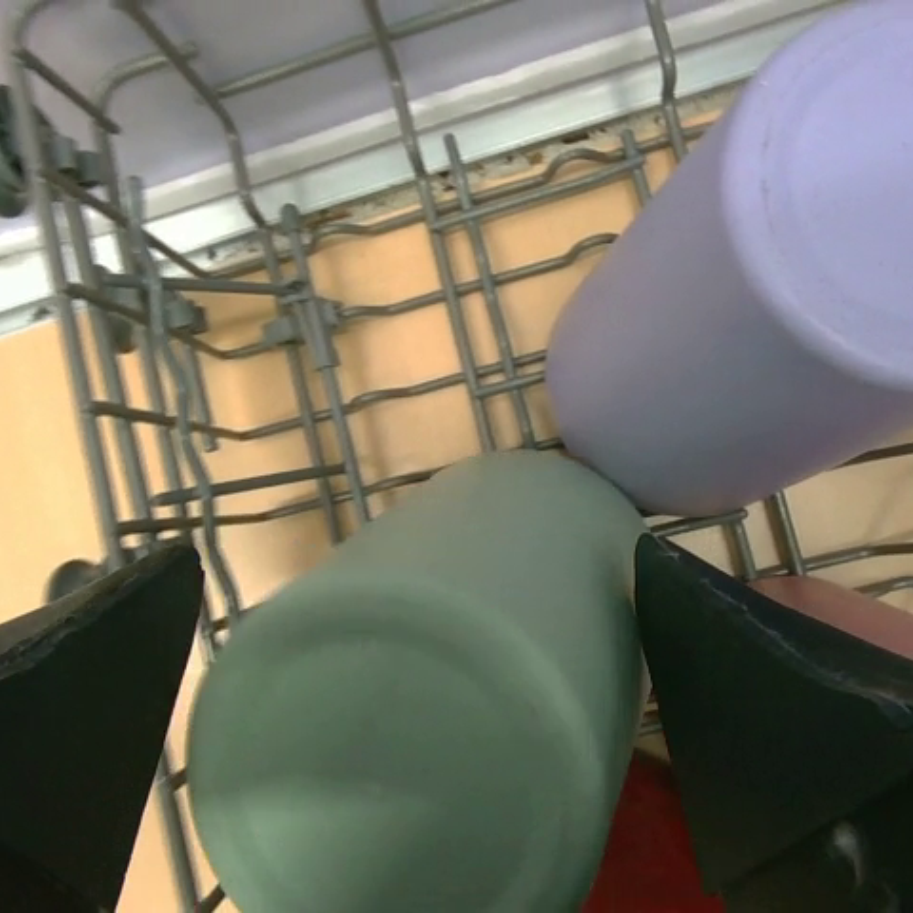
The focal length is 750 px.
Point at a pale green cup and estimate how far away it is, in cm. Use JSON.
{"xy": [419, 704], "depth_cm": 9.9}
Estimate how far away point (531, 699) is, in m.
0.096
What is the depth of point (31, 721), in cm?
9.2
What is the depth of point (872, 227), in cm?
10.7
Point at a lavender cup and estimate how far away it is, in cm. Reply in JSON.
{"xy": [799, 248], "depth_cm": 10.7}
